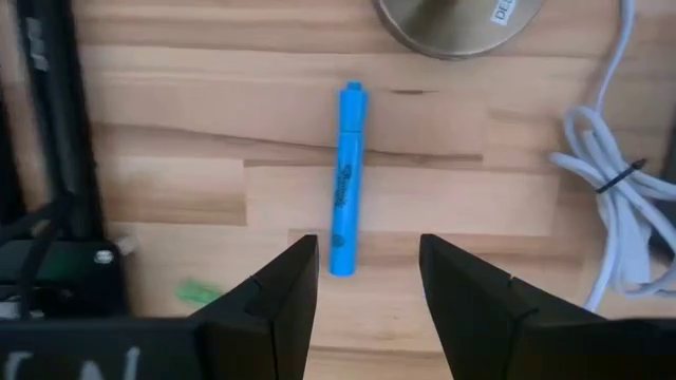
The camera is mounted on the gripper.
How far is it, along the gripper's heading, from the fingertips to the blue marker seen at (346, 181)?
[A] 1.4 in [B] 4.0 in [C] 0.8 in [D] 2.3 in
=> B
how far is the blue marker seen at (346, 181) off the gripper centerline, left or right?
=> left: 0.3 in
